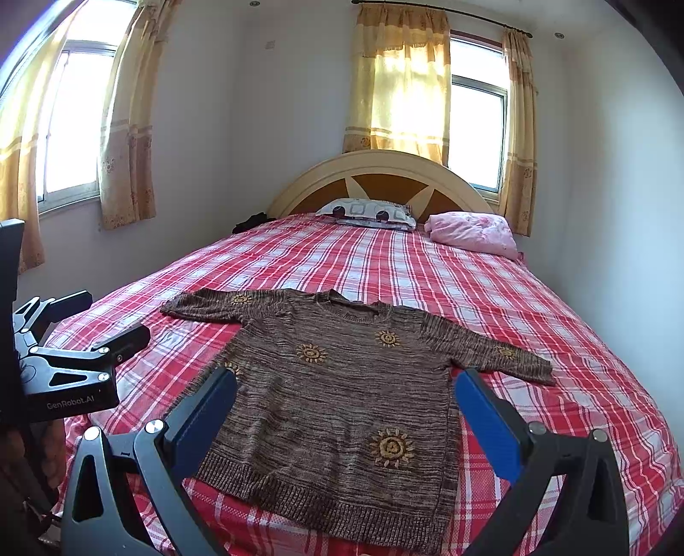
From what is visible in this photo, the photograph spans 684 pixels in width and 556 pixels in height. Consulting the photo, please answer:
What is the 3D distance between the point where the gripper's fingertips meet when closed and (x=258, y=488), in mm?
221

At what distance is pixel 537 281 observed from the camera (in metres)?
1.033

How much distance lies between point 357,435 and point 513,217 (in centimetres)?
201.8

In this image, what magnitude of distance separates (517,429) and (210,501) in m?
0.307

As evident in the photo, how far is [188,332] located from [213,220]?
1.904 metres

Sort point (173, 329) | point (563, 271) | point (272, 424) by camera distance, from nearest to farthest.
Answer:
point (272, 424), point (173, 329), point (563, 271)

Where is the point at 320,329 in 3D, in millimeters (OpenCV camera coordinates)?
(-50, 72, 542)

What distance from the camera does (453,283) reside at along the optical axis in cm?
86.2

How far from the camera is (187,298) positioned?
1.930 ft

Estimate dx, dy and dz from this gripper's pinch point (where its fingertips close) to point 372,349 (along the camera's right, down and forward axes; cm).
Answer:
(5.2, 6.7, 36.1)

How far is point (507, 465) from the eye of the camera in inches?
2.39

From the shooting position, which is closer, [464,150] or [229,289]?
[229,289]

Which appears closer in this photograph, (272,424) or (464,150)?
(272,424)

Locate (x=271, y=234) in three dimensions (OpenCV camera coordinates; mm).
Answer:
(-388, -319, 1330)

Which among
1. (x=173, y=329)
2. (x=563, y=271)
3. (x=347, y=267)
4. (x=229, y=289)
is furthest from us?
(x=563, y=271)

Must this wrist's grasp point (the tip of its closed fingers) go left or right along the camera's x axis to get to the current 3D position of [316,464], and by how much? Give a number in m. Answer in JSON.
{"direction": "left", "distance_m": 0.035}

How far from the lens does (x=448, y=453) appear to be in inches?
10.58

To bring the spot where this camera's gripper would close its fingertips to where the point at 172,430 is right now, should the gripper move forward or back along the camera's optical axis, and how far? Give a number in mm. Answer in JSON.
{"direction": "back", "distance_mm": 65}

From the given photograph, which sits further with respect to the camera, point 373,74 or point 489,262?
point 373,74

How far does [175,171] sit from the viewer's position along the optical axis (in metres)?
1.439

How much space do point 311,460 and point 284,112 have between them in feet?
7.691

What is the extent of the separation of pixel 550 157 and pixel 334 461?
249.5 centimetres

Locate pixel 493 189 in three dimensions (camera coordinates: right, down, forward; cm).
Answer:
(120.7, -85.2, 176.9)

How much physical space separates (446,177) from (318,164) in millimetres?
1011

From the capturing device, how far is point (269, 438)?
28.7cm

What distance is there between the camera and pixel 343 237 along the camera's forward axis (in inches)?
52.43

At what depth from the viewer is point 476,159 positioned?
170.7 centimetres
